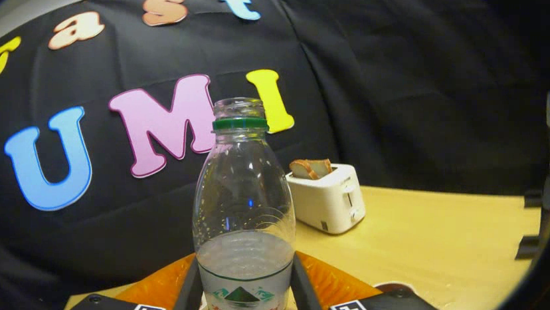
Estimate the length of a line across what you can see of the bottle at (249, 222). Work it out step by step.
Physical span ≈ 5.8 cm
Edge pixels: (192, 222), (295, 222)
Span in pixels = 295 - 192 = 103 px
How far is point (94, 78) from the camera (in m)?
0.508
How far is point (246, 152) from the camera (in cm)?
11.2
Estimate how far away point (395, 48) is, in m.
0.638
